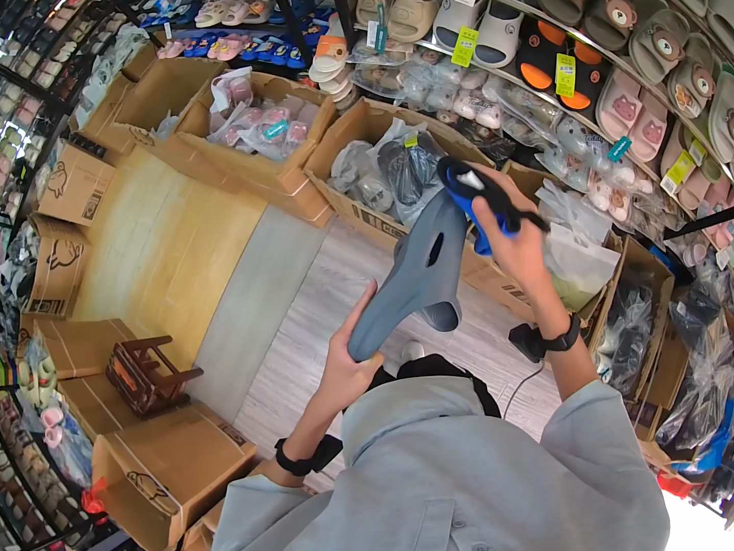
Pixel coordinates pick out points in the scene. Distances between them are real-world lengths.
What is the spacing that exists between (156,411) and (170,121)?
1.620 meters

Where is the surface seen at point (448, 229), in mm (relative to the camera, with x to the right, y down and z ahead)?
(96, -54, 358)

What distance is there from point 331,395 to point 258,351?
1418 millimetres

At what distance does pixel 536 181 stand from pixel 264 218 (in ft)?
4.733

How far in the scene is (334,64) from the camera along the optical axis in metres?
0.875

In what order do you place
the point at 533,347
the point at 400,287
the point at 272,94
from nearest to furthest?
1. the point at 400,287
2. the point at 533,347
3. the point at 272,94

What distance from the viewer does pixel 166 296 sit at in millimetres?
1731

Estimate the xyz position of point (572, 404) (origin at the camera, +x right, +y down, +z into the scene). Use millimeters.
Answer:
(298, 183, 353)

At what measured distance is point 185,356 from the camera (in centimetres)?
168.3

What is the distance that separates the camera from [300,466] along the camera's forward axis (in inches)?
15.38

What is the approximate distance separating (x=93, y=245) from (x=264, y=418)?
2.100 meters

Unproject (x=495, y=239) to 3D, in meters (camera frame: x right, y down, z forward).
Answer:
(0.143, -0.040, 0.328)

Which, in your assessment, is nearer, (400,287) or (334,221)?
(400,287)

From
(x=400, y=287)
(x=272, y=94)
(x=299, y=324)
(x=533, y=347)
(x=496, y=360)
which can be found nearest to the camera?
(x=400, y=287)

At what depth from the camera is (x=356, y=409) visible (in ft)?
2.054

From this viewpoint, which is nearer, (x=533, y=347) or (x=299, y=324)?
(x=533, y=347)

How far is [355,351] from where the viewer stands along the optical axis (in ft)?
1.192

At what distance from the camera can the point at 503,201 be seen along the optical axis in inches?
12.06

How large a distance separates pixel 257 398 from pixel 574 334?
167.2 centimetres

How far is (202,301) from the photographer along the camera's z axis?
172.3cm

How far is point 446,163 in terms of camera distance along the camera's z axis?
32.4 cm

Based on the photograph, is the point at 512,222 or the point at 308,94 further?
the point at 308,94

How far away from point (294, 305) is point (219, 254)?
58.8 centimetres
